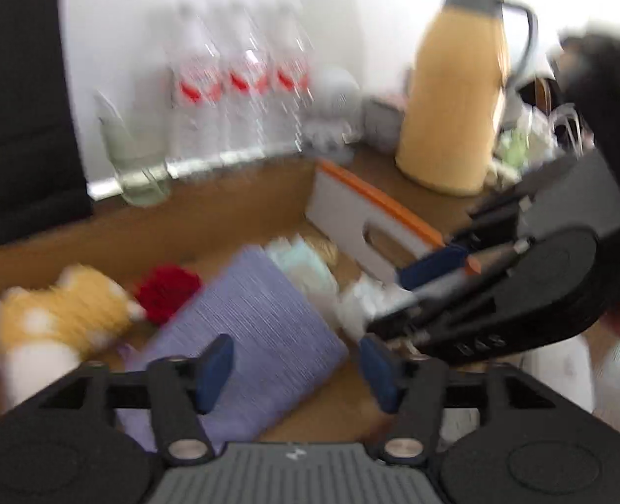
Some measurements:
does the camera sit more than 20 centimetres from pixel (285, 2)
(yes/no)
yes

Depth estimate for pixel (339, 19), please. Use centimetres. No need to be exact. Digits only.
47

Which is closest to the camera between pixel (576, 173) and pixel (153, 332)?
pixel (576, 173)

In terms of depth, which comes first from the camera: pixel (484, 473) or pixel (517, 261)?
pixel (484, 473)

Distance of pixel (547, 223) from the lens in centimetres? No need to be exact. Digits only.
14

